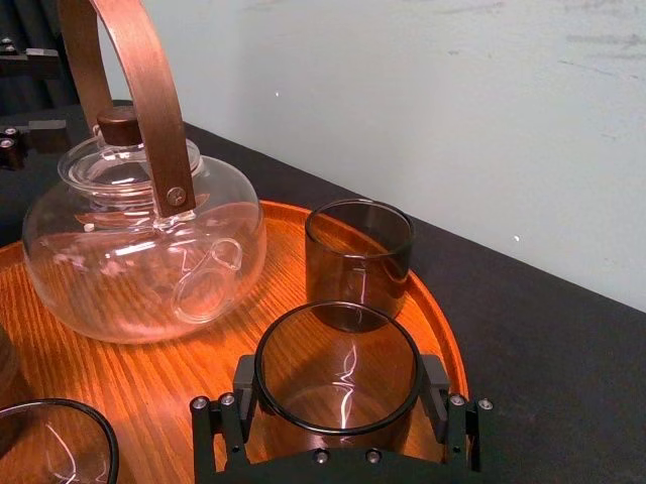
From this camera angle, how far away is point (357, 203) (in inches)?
10.41

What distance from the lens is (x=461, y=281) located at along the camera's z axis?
302 mm

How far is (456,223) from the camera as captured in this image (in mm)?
366

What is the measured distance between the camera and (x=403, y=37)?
32.9cm

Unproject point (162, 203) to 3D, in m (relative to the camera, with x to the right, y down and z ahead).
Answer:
(-0.080, -0.022, 0.194)

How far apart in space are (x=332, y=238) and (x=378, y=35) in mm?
198

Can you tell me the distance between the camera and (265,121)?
494 mm

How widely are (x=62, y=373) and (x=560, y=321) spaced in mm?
311

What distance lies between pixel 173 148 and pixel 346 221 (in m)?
0.122

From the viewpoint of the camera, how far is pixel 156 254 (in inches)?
8.12

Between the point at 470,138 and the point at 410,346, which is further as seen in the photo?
the point at 470,138

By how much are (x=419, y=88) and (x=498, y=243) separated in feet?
0.492

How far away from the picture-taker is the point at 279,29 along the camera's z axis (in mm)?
419

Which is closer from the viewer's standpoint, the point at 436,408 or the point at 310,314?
the point at 436,408

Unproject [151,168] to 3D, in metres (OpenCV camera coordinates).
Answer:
(-0.080, -0.037, 0.184)

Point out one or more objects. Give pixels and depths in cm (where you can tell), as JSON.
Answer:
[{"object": "glass", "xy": [337, 368]}, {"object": "tray", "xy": [152, 372], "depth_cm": 22.2}]

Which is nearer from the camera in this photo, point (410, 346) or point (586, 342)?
point (410, 346)

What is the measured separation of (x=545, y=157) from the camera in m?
0.292
